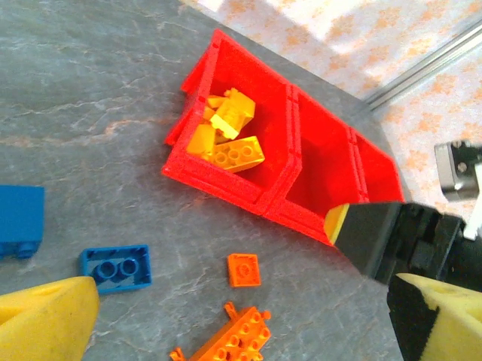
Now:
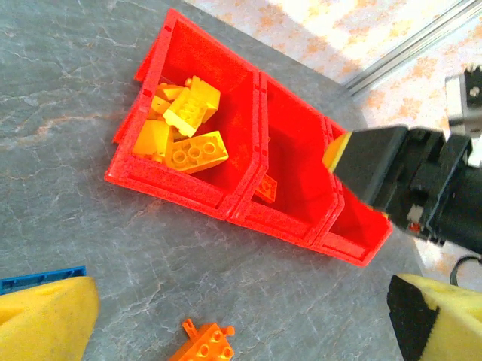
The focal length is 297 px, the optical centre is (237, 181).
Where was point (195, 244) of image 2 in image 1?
[233, 236]
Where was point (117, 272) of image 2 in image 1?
[169, 255]
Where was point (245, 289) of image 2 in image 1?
[278, 281]
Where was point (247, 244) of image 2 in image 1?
[278, 241]
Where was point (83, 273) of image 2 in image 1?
[147, 250]
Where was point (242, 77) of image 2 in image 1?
[276, 90]
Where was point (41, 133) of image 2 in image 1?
[108, 133]
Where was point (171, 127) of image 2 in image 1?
[216, 130]
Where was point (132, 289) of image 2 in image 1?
[182, 271]
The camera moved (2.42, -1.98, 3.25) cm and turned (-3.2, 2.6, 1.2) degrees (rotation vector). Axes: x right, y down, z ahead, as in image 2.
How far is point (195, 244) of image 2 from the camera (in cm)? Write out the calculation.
Same point in image 1: (233, 236)
Lens distortion: small
With the camera's turn undone = (233, 236) rotated by (3.2, -2.6, -1.2) degrees = (221, 219)
Shift in x = 221 − 195 = 26 px
Pixels from centre = 221 − 237 = -16 px
Depth = (focal length × move right − pixels from centre × move ahead) ÷ shift = (297 × 2.42 − (-16) × 3.25) ÷ 26 = (718.74 − (-52)) ÷ 26 = 770.74 ÷ 26 = 29.6 cm
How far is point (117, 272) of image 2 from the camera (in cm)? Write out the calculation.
Same point in image 1: (169, 255)
Lens distortion: small
With the camera's turn undone = (169, 255) rotated by (3.2, -2.6, -1.2) degrees = (157, 240)
Shift in x = 157 − 117 = 40 px
Pixels from centre = 157 − 237 = -80 px
Depth = (focal length × move right − pixels from centre × move ahead) ÷ shift = (297 × 2.42 − (-80) × 3.25) ÷ 40 = (718.74 − (-260)) ÷ 40 = 978.74 ÷ 40 = 24.5 cm
